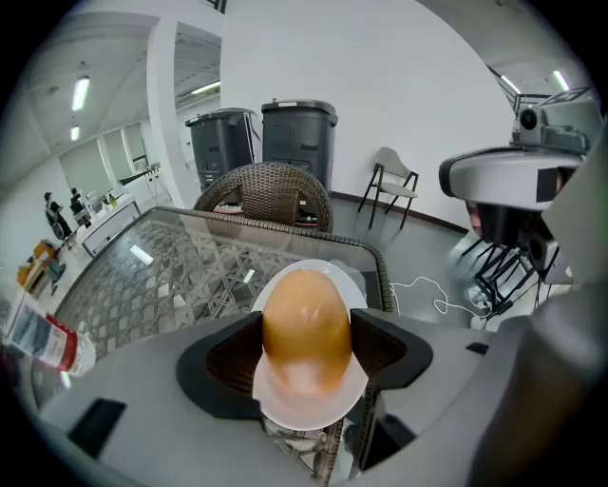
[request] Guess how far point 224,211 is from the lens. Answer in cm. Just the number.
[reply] 141.7
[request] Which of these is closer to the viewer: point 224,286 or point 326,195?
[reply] point 224,286
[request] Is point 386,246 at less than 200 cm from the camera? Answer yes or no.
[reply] yes
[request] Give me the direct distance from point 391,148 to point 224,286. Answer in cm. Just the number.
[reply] 185.5
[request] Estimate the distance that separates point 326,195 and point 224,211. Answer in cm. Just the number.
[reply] 134.4
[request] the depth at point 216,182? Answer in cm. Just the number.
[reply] 51.7
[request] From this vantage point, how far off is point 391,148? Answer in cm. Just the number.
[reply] 125.4
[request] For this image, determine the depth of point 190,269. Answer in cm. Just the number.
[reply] 19.2
